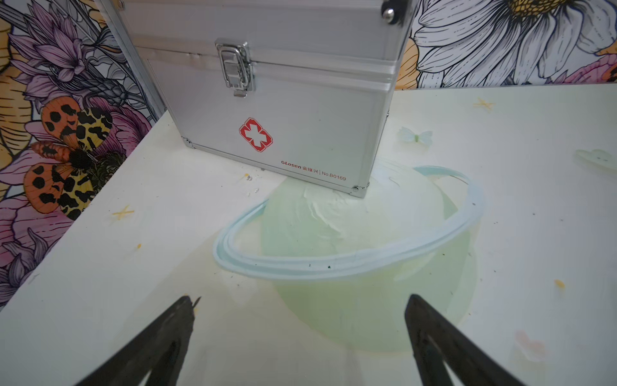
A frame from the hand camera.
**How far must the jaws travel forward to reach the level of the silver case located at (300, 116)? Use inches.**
5.1 in.

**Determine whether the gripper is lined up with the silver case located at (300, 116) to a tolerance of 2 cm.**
no

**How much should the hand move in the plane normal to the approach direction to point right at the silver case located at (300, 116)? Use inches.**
Left: 0.1 in, up: 2.1 in.

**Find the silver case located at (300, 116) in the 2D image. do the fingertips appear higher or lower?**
Lower.

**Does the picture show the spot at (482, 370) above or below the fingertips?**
Below.

